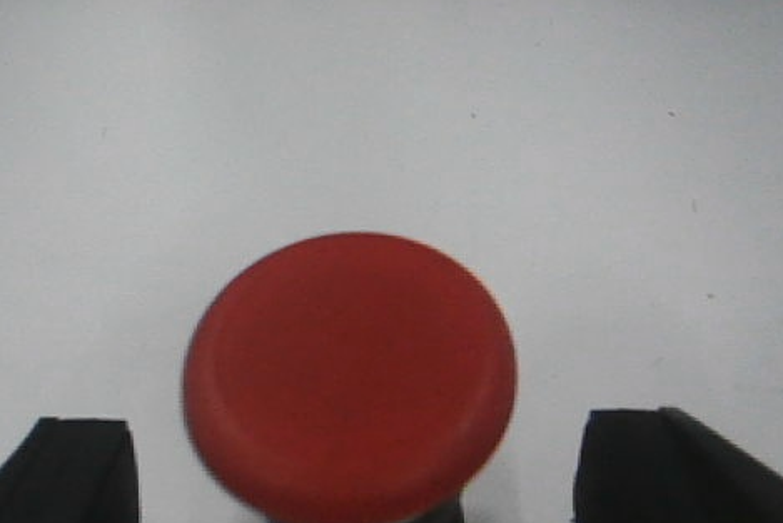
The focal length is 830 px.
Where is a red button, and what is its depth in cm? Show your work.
Pixel: (351, 371)
Opposite edges: (184, 382), (515, 382)
Size in the image = 515 - 184 = 331 px
True size ≈ 3.7 cm
Depth = focal length * true size / size in the image = 830 * 3.7 / 331 = 9.3 cm
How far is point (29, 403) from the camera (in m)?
0.174
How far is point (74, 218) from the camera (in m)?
0.212
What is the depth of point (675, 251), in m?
0.195
